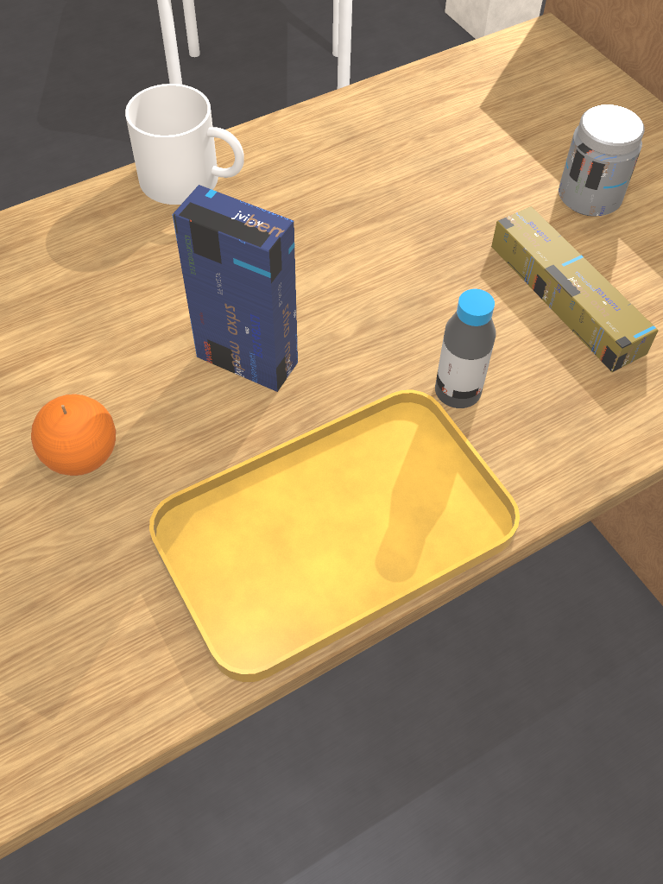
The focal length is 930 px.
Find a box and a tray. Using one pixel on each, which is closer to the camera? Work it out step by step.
Box: pixel (573, 289), depth ≈ 89.3 cm
Tray: pixel (330, 532), depth ≈ 78.2 cm
Compare the depths: 78.2 < 89.3
Closer: tray
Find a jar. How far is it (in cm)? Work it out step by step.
Position in the image: (601, 160)
Edges: (569, 149), (633, 171)
Size in pixels = √((633 - 569)² + (171 - 149)²) = 68 px
Physical size ≈ 6.9 cm
Distance = focal length × physical size / size in pixels = 930 × 6.9 / 68 = 94.4 cm
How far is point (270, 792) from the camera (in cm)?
141.9
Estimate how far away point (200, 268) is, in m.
0.775
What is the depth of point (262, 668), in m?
0.700
